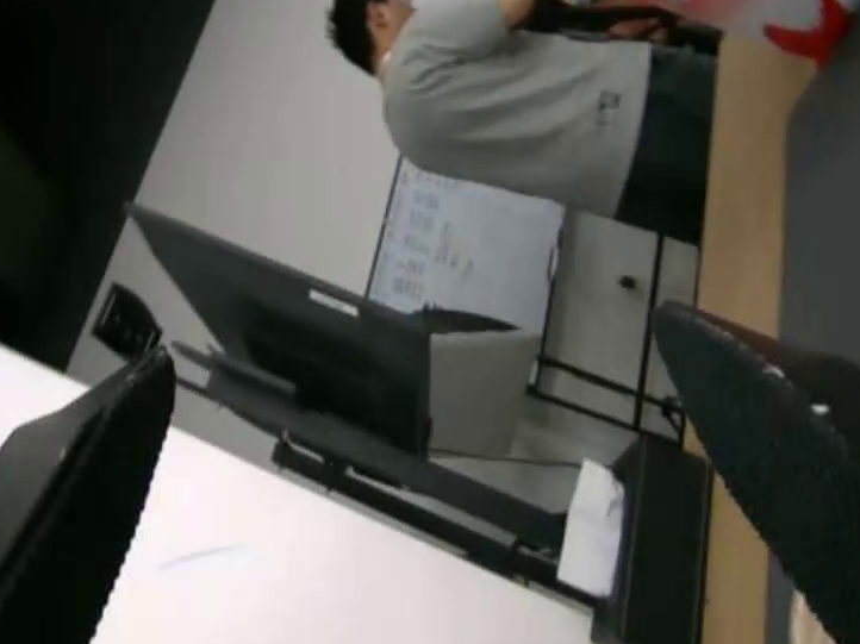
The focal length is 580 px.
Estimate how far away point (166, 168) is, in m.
3.65
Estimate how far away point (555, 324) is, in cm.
338.2
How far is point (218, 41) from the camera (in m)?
3.87
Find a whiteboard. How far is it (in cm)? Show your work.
Position in the image: (463, 247)
Opposite edges: (383, 231), (554, 271)
Size in the image = sqrt((554 - 383)^2 + (271 - 231)^2) = 176 px
Actual size ≈ 95.6 cm
Distance from the camera = focal length * actual size / size in the image = 580 * 95.6 / 176 = 315.0 cm
